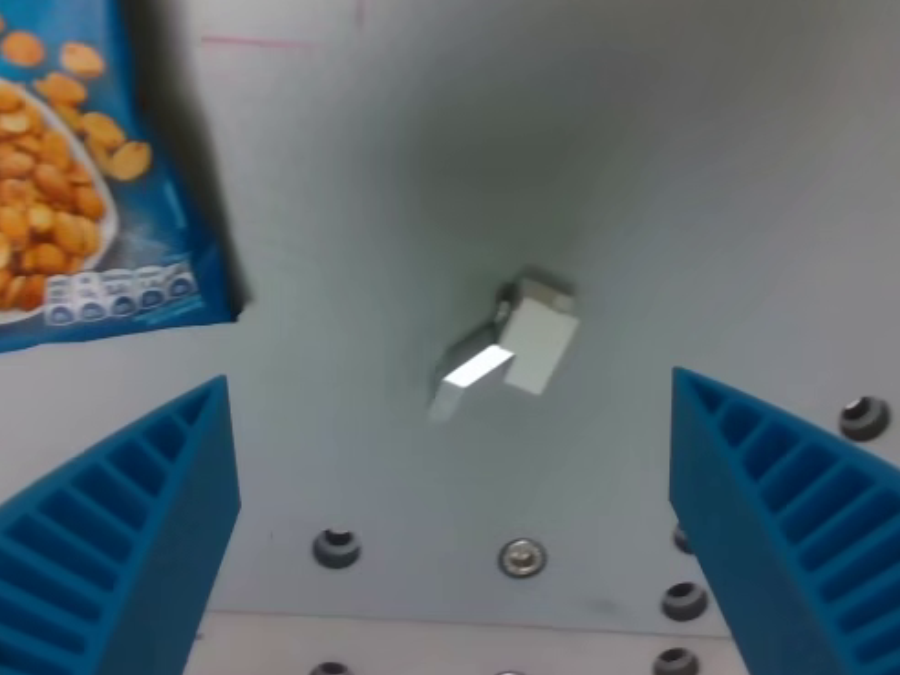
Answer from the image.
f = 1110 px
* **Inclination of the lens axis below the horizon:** 67 degrees
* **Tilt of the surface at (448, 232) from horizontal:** 0 degrees
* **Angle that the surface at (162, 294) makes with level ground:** 19 degrees
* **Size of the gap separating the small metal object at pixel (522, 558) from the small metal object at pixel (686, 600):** 4.9 centimeters
